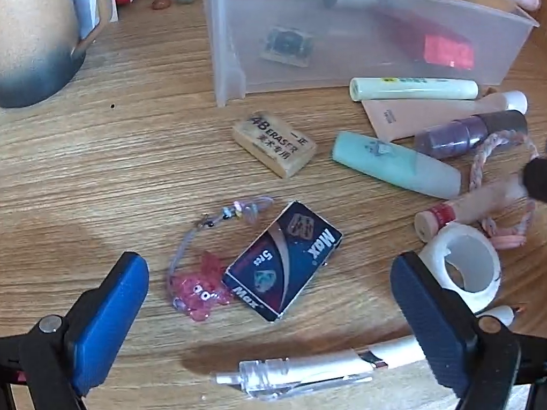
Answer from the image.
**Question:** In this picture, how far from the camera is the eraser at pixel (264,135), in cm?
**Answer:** 17.0

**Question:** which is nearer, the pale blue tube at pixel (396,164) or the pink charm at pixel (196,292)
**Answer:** pink charm

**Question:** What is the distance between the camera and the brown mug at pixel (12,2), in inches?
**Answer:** 5.2

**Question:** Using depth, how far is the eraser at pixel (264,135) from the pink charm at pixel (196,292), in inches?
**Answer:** 3.4

